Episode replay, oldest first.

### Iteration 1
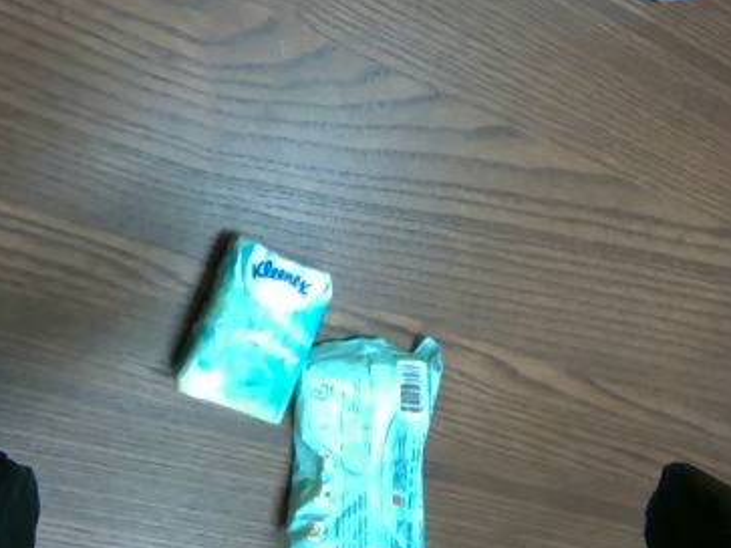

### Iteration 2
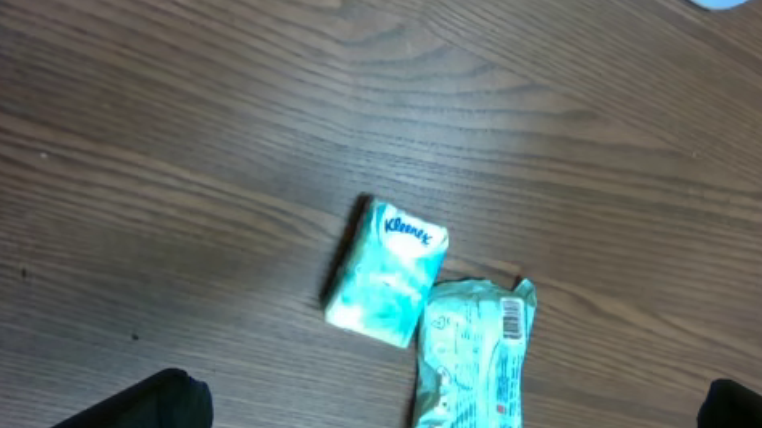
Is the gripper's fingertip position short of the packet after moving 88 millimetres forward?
Yes
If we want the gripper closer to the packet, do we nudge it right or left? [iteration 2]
Right
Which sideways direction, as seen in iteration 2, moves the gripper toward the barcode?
Right
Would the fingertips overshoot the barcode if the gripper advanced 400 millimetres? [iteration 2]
Yes
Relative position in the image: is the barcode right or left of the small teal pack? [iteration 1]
Right
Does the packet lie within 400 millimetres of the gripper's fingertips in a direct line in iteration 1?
Yes
